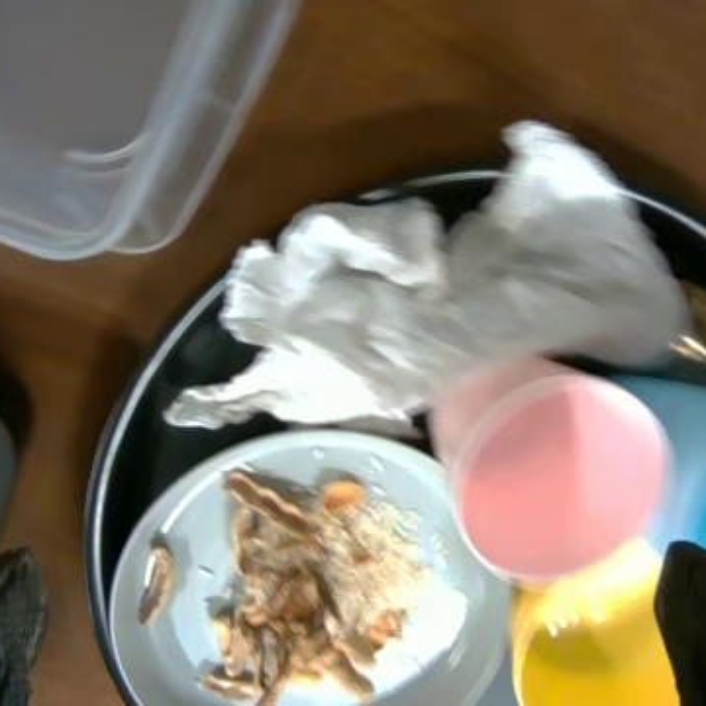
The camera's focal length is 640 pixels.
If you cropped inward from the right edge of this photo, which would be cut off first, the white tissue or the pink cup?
the pink cup
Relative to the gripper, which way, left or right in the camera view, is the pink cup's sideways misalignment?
right
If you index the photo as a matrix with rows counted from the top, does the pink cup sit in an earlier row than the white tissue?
no
